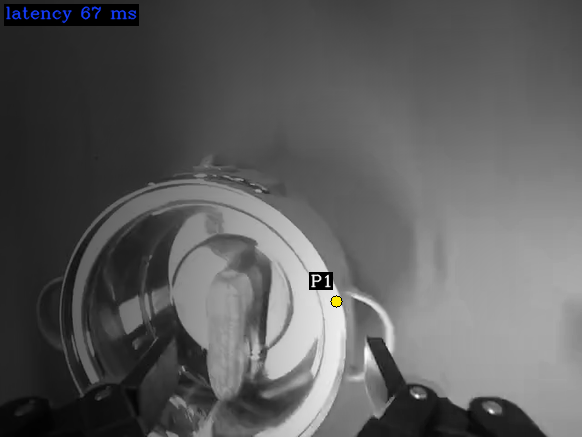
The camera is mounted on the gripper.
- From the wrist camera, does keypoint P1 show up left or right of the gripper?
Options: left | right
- right
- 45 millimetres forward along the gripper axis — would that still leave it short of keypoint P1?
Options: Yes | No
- Yes
